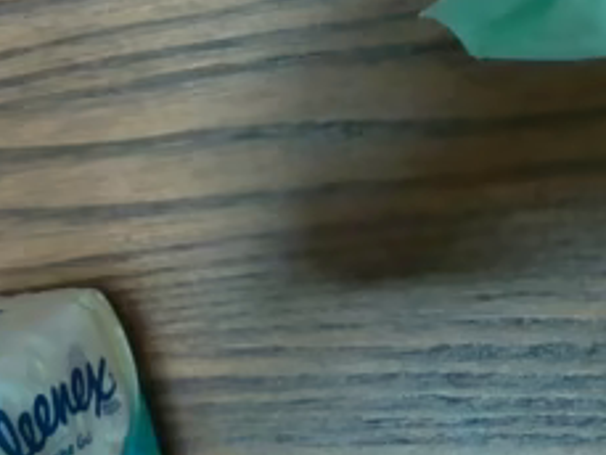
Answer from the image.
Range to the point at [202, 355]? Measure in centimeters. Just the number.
13.3

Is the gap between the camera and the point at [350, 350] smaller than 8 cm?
nope

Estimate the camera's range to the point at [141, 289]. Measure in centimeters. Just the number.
13.3

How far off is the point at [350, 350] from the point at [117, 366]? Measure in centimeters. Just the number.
3.5

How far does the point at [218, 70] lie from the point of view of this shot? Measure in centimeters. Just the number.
12.1

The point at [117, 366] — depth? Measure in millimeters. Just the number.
128

